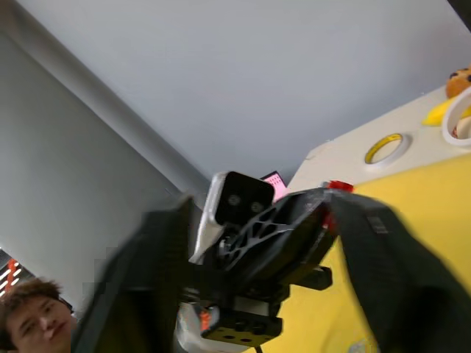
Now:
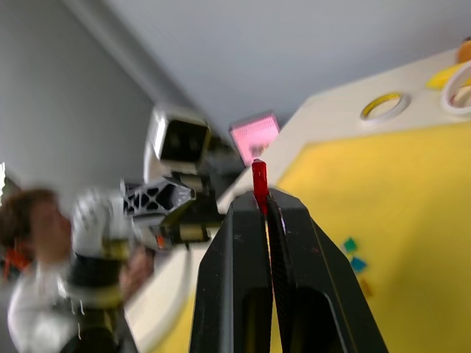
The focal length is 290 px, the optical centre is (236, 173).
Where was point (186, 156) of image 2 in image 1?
moved
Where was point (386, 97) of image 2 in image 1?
[387, 139]
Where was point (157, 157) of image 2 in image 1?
moved
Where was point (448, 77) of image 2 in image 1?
[444, 112]
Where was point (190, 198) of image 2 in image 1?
moved
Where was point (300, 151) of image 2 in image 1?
hidden
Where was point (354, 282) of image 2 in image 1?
on the gripper
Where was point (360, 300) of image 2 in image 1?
on the gripper
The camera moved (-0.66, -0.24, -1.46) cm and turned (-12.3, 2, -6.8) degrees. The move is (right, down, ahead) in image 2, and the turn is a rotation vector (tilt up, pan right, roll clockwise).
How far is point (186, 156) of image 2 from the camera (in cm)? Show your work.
Same point in image 1: it moved, so can't triangulate
Estimated depth ≈ 24.3 cm
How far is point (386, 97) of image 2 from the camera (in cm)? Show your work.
Same point in image 1: (387, 139)
Lens distortion: small
With the camera's turn undone = (387, 139) rotated by (12.3, -2, 6.8) degrees = (387, 93)
Shift in y = 93 − 97 = -4 px, too small to triangulate
Estimated depth ≈ 59.4 cm
